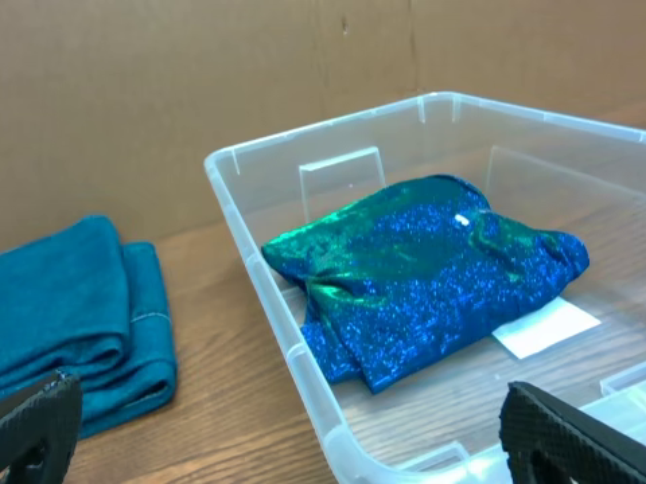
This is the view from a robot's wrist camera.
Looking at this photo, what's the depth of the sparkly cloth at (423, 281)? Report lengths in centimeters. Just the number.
33.2
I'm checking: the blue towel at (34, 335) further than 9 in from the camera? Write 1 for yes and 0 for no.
1
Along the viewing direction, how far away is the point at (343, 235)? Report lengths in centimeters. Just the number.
40.5
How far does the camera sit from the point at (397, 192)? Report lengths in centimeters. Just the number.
45.2
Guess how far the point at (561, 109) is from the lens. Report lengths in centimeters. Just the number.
74.5
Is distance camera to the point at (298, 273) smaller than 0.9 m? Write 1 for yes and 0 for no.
1
